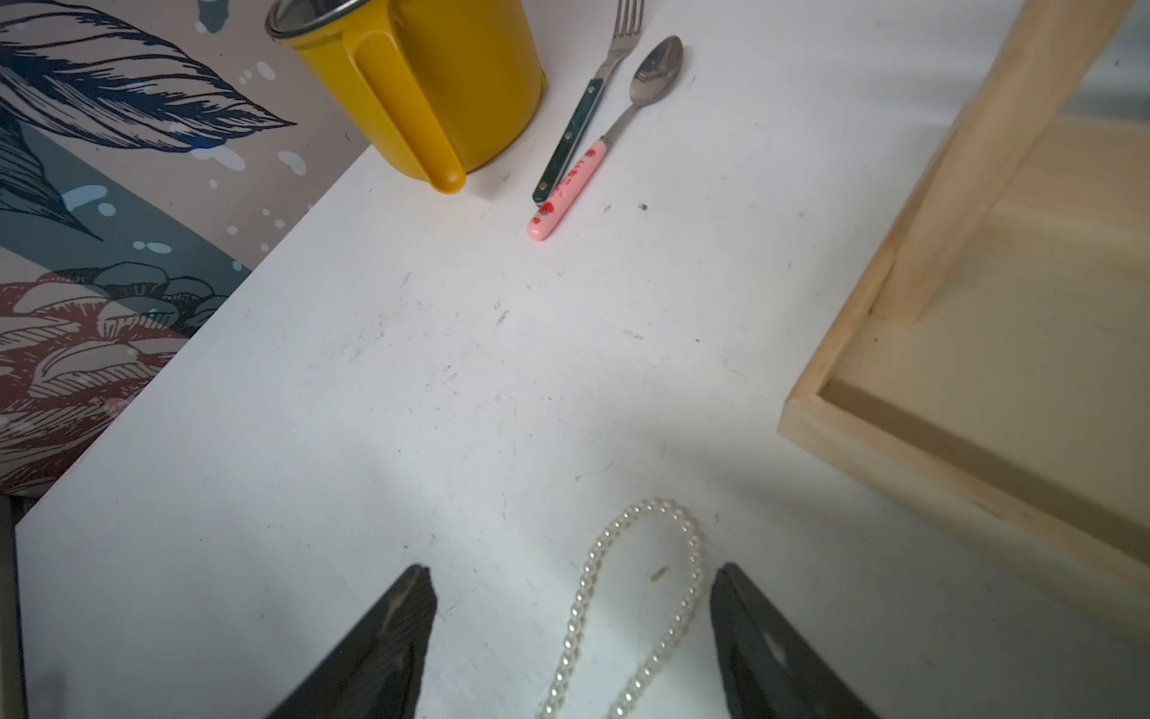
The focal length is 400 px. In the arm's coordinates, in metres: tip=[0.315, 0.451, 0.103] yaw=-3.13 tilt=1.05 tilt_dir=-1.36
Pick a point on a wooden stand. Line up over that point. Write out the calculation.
Wooden stand: pixel (972, 390)
Where the gripper would land: (641, 602)
Error right in the image ≈ 0.135 m
Error up in the image ≈ 0.065 m
Image right, in the arm's axes = (cos(yaw), sin(yaw)) = (cos(-3.13), sin(-3.13)) = (-1.000, -0.012)
Image up, in the arm's axes = (-sin(yaw), cos(yaw)) = (0.012, -1.000)
Move = error right * image right + error up * image up = 0.135 * (-1.000, -0.012) + 0.065 * (0.012, -1.000) = (-0.134, -0.067) m
Goal = tip + move = (0.315, 0.451) + (-0.134, -0.067) = (0.181, 0.384) m
Distance to move = sqrt((-0.134)^2 + (-0.067)^2) = 0.150 m
Lined up before moving (within 0.02 m)? 0.150 >= 0.02, so no
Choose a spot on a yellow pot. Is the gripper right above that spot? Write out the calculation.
Yellow pot: pixel (429, 68)
Where the gripper would land: (641, 602)
Error right in the image ≈ -0.096 m
Error up in the image ≈ 0.274 m
Image right, in the arm's axes = (cos(yaw), sin(yaw)) = (cos(-3.13), sin(-3.13)) = (-1.000, -0.012)
Image up, in the arm's axes = (-sin(yaw), cos(yaw)) = (0.012, -1.000)
Move = error right * image right + error up * image up = -0.096 * (-1.000, -0.012) + 0.274 * (0.012, -1.000) = (0.099, -0.273) m
Goal = tip + move = (0.315, 0.451) + (0.099, -0.273) = (0.414, 0.178) m
Distance to move = sqrt(0.099^2 + (-0.273)^2) = 0.290 m
Lined up (within 0.02 m)? 0.290 >= 0.02, so no
